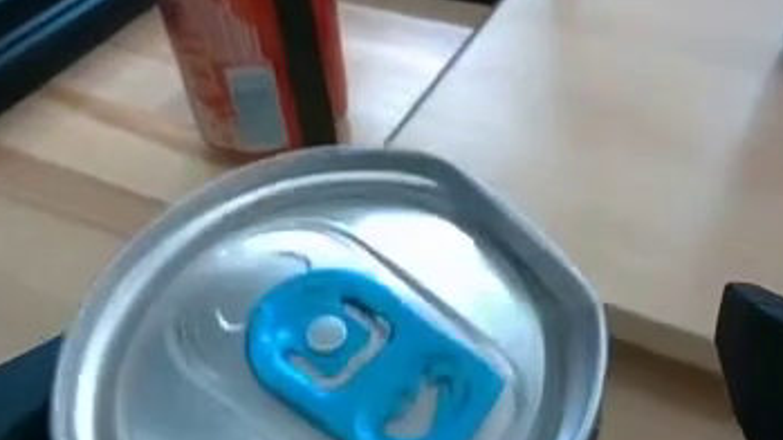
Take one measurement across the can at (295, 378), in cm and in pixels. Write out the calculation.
Physical span ≈ 5.5 cm
Edges: (57, 378), (602, 378)
Span in the image = 602 − 57 = 545 px
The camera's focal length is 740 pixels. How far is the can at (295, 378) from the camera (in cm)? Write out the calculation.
Depth = focal length × physical span / span in the image = 740 × 5.5 / 545 = 7.5 cm
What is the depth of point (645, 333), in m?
0.189
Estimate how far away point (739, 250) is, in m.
0.201
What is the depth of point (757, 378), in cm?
10.5
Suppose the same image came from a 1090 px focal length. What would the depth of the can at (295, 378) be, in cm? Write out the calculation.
Depth = focal length × physical span / span in the image = 1090 × 5.5 / 545 = 11.0 cm
